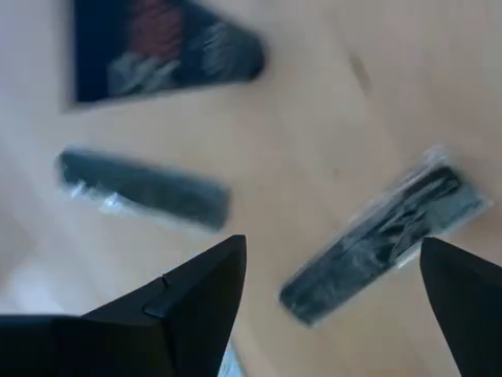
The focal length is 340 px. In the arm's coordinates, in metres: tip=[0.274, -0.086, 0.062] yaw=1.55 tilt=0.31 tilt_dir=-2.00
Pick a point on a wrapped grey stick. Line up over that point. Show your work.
Wrapped grey stick: at (382, 246)
Spot straight below the gripper: (360, 198)
Gap right in the picture ≈ 0.012 m
Gap up in the picture ≈ -0.026 m
Picture right, in the arm's axes = (cos(yaw), sin(yaw)) = (cos(1.55), sin(1.55)) = (0.021, 1.000)
Picture up, in the arm's axes = (-sin(yaw), cos(yaw)) = (-1.000, 0.021)
Move = gap right × picture right + gap up × picture up = 0.012 × (0.021, 1.000) + (-0.026) × (-1.000, 0.021) = (0.026, 0.011) m
Goal = tip + move = (0.274, -0.086) + (0.026, 0.011) = (0.300, -0.075) m
Length of the move = √(0.026² + 0.011²) = 0.028 m
Lined up before the move (within 0.02 m)? 0.028 ≥ 0.02, so no
